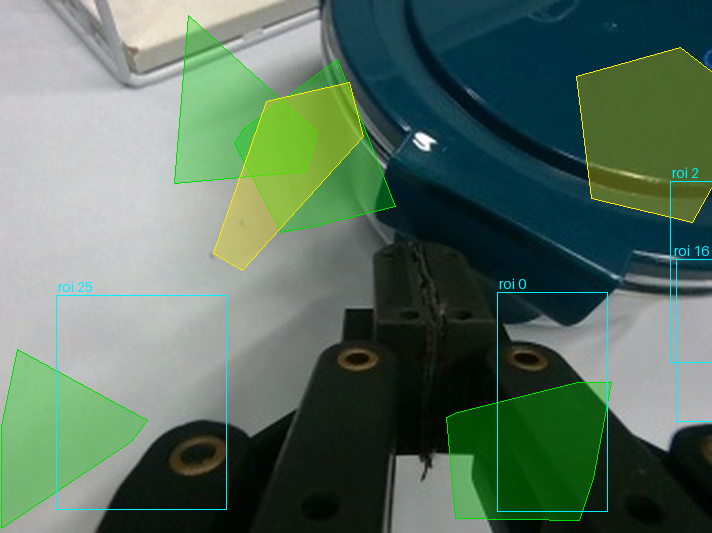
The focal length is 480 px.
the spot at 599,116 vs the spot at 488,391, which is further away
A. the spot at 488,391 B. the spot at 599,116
B
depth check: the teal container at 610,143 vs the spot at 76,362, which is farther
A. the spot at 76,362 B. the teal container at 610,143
A
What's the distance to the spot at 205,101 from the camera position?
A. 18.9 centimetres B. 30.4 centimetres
A
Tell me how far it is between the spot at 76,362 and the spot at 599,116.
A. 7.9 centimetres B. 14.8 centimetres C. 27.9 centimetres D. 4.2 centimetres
B
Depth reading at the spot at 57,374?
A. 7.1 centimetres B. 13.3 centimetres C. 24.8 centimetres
B
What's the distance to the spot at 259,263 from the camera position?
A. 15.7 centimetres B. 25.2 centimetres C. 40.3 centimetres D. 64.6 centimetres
A
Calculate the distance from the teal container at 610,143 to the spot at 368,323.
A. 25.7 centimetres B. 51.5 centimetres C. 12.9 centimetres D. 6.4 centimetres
D
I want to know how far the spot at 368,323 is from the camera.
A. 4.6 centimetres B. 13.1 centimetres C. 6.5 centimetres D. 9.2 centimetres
D
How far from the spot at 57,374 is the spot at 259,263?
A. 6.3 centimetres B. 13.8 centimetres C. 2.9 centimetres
A
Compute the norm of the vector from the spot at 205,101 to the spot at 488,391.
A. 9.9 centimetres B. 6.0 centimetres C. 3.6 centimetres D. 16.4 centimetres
D
